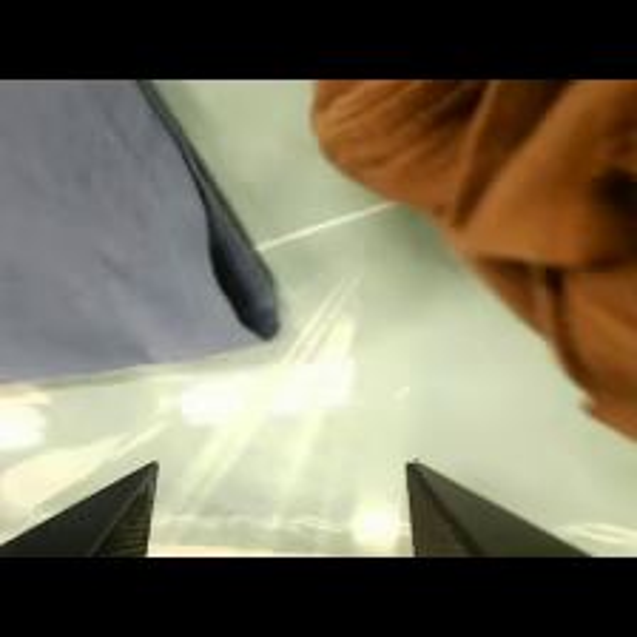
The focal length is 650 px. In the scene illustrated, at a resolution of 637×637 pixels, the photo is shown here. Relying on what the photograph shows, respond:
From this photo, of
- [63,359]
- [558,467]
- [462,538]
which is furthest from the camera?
[63,359]

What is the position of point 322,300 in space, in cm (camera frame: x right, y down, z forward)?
(1.5, -1.8, 21.3)

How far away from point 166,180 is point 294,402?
9.5 centimetres

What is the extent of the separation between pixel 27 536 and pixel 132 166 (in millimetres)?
122

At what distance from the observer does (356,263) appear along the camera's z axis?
7.81 inches

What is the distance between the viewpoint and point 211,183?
203 millimetres

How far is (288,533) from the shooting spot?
12.27 inches

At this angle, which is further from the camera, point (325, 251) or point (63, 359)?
point (63, 359)

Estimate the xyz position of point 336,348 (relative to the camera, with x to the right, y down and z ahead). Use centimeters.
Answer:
(2.1, -0.2, 22.4)

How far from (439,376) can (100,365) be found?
0.499 ft

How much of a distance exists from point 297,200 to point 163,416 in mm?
139

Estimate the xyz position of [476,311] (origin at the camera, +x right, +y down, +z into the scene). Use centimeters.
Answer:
(5.9, -1.2, 19.1)

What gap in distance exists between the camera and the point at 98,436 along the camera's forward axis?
33.1 cm

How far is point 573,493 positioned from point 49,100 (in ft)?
0.704

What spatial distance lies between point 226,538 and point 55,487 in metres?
0.119

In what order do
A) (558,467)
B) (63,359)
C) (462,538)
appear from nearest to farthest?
(462,538) < (558,467) < (63,359)

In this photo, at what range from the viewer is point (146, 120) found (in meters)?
0.197

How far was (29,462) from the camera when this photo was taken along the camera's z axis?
0.385 metres

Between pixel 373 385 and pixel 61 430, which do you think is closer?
pixel 373 385

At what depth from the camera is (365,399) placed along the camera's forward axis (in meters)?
0.233

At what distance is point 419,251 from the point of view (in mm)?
187

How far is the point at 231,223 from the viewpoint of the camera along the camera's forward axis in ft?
0.684
